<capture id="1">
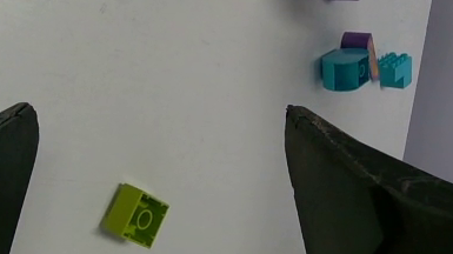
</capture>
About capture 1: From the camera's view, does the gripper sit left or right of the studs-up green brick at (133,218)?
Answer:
right
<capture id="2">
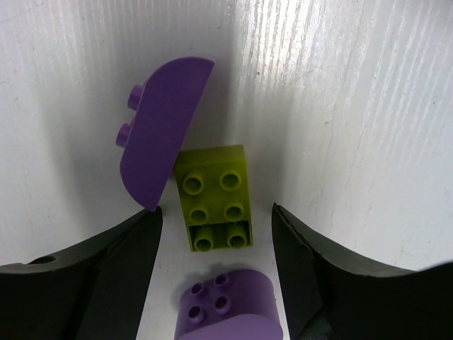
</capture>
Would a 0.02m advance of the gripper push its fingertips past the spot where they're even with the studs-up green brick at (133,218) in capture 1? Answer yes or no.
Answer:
no
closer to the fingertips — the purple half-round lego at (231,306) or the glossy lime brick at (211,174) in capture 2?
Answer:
glossy lime brick
